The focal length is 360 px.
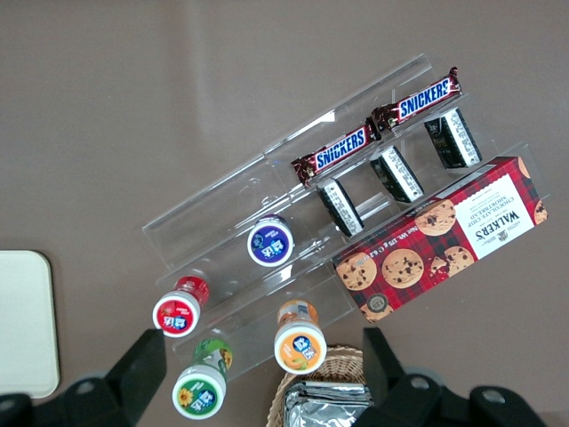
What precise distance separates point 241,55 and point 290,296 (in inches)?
15.29

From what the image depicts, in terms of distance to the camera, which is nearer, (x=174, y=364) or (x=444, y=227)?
(x=444, y=227)

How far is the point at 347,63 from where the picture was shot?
0.552 metres

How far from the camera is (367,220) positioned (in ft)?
1.910

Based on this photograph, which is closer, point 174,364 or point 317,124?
point 317,124

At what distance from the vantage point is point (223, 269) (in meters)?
0.590

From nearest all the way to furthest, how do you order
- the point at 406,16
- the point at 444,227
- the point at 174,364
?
the point at 444,227 → the point at 406,16 → the point at 174,364

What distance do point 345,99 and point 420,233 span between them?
258mm

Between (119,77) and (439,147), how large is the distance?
482 mm

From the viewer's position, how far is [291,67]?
0.552 metres

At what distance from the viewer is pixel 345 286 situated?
0.444 metres

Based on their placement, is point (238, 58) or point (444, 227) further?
point (238, 58)

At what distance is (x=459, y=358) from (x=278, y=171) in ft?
1.494

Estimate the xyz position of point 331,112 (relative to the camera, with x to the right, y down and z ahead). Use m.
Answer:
(0.065, -0.156, 0.560)

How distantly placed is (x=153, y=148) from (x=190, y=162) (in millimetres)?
62

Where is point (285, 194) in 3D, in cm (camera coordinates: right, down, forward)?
(-0.7, -2.7, 57.8)

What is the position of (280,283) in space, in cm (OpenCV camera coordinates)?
(-1.4, 11.0, 53.4)

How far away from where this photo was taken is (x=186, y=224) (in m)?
0.577

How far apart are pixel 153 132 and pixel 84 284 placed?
27.8 centimetres

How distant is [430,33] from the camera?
1.793 feet

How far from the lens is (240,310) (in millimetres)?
575

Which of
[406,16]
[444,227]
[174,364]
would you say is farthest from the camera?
[174,364]

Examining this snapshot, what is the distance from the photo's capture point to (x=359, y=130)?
0.451 m
